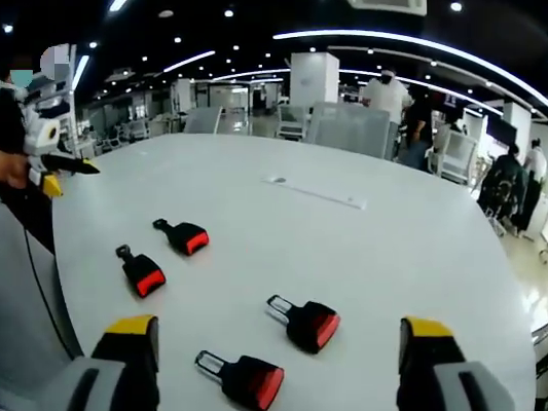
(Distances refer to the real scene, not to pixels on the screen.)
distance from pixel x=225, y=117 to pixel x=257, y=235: 643 centimeters
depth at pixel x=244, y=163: 80 centimeters
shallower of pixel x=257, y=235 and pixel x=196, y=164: Pixel x=257, y=235
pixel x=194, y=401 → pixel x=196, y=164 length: 78 centimeters
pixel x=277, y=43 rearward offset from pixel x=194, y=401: 436 centimeters
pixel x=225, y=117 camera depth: 605 centimeters
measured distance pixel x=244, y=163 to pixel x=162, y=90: 727 centimeters
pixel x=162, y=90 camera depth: 589 centimeters
